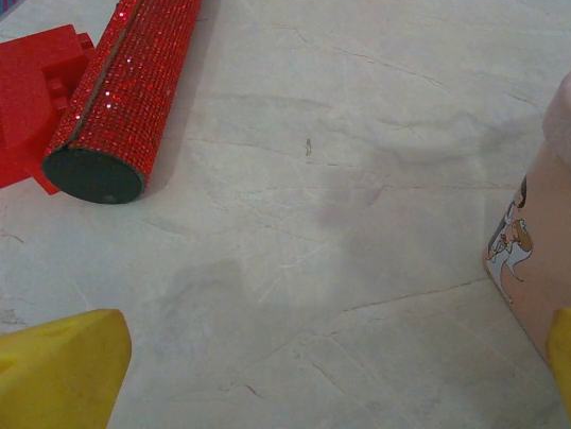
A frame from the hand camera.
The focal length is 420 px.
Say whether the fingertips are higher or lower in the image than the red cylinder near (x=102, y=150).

In the image, the fingertips appear lower than the red cylinder near (x=102, y=150).

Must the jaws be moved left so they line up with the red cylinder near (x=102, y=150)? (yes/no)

Yes.

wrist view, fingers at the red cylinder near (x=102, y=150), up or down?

Up in the wrist-cam view.

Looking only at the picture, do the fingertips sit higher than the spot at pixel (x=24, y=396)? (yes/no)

Yes.

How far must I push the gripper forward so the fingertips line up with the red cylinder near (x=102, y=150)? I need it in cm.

Around 7.7 cm forward.

